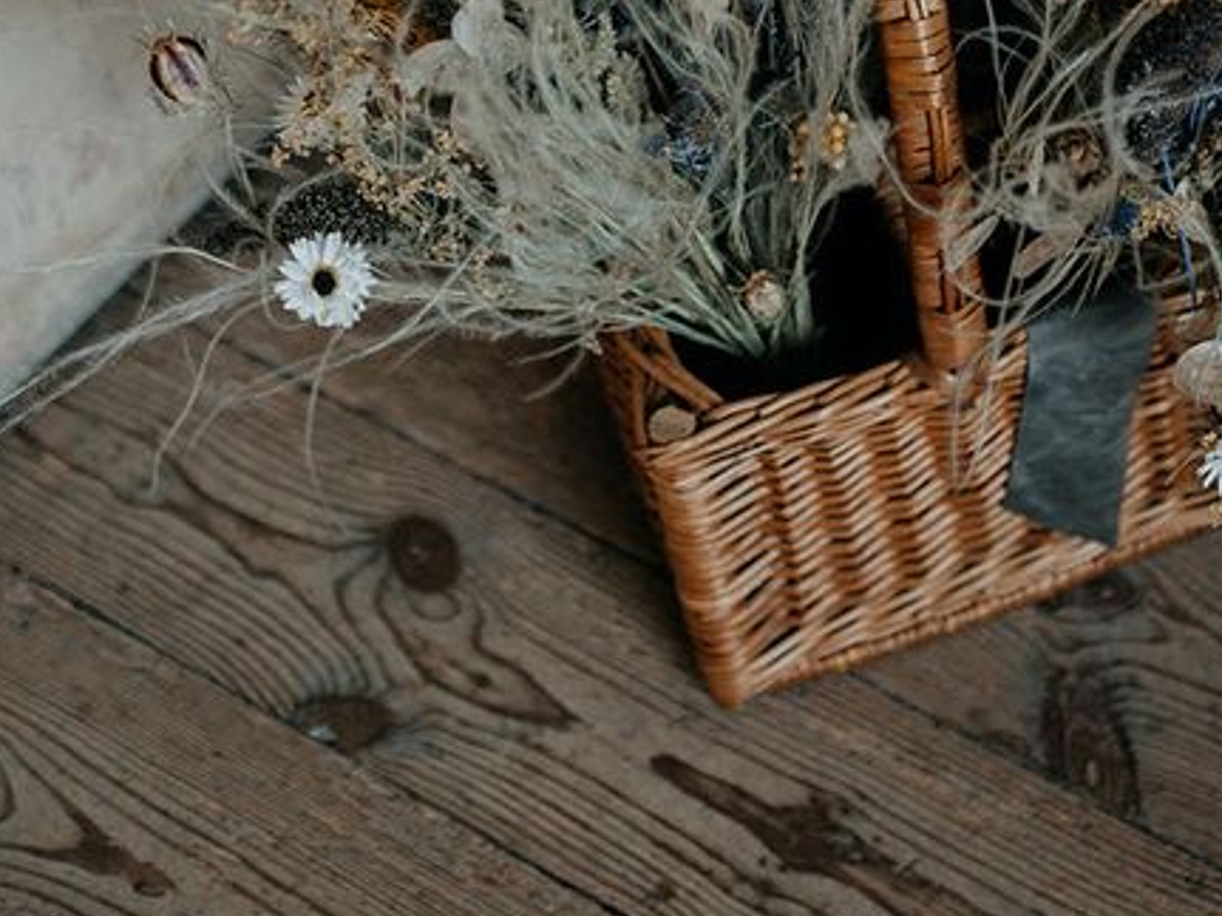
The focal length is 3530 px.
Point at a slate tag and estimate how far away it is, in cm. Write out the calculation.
Position in the image: (1081, 412)
Endpoints: (1056, 528), (1112, 285)
Size in the image = sqrt((1112 - 1056)^2 + (528 - 285)^2) = 249 px
Actual size: about 9.4 cm
Distance from the camera = focal length * actual size / size in the image = 3530 * 9.4 / 249 = 133.3 cm
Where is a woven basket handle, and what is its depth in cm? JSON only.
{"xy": [905, 43], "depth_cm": 119.6}
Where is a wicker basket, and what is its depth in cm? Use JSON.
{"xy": [880, 440], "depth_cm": 131.8}
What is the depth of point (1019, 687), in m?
1.40
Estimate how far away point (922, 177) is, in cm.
122.6
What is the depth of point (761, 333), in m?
1.33
